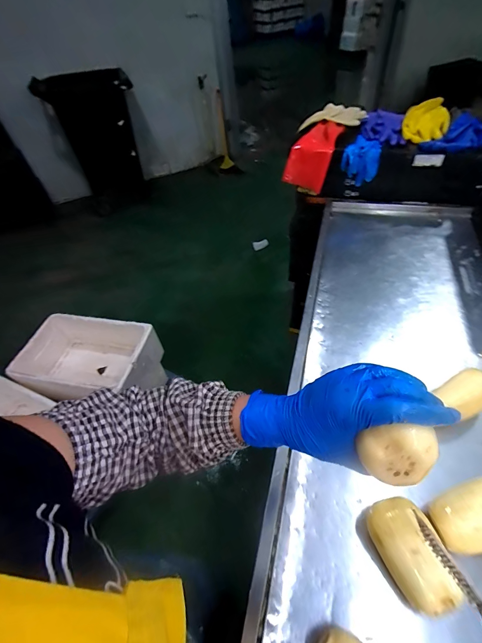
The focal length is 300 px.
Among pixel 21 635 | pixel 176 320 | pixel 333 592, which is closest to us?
pixel 21 635

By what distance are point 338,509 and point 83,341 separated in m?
1.248

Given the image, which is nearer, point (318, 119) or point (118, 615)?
point (118, 615)

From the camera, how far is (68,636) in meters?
0.162

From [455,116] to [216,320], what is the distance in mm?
1509

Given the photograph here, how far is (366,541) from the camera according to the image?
472 mm

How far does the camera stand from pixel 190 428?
12.64 inches

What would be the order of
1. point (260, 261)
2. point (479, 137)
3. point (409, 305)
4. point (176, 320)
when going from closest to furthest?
point (409, 305)
point (479, 137)
point (176, 320)
point (260, 261)

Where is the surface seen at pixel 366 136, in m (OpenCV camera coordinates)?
(0.398, -0.590, 0.968)

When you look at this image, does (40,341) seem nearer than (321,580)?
No

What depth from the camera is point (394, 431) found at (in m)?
0.249

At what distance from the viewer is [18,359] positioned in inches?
47.06

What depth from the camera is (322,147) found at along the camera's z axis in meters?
0.982

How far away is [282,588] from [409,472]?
0.334 m

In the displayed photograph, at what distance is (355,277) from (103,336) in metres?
1.061

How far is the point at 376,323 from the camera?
2.438 feet

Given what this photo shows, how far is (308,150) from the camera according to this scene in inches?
38.73

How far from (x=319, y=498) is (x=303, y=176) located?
1000mm

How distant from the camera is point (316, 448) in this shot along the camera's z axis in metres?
0.296

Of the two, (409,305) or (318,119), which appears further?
(318,119)

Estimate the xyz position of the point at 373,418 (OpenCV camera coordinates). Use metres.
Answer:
(0.113, 0.084, 0.260)

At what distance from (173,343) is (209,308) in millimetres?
353

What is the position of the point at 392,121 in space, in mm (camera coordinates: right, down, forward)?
(499, -659, 1003)
